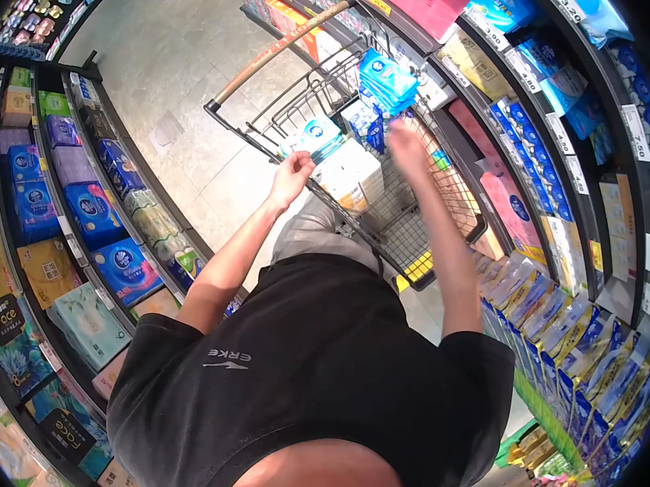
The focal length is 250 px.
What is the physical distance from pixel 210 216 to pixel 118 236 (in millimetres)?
622

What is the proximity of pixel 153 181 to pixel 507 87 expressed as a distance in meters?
1.842

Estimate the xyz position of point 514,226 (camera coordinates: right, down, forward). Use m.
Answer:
(0.740, -0.065, 0.765)

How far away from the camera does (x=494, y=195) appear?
0.777 metres

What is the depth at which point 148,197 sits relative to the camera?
120.2cm

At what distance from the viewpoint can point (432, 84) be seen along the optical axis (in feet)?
1.986

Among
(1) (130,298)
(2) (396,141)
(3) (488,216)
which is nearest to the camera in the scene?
(2) (396,141)

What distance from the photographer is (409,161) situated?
423 millimetres

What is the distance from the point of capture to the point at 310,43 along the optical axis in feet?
2.920

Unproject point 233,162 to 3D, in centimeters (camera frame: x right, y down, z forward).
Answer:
(-53.6, -48.2, 135.1)

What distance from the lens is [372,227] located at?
3.943 feet

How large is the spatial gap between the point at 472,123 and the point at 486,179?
0.706 ft

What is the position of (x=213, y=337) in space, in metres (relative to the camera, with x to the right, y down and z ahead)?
(-0.117, 0.100, 0.233)

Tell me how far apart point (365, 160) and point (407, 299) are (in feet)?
3.605

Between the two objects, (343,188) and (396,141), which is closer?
(396,141)

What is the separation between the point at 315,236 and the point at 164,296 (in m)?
0.750

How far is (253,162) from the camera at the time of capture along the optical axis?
1.341 metres

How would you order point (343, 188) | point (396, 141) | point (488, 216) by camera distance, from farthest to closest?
point (488, 216) > point (343, 188) > point (396, 141)

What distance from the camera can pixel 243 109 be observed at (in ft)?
4.158

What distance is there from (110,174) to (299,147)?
1.308 meters

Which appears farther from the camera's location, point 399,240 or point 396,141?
point 399,240

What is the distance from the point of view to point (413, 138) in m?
0.440
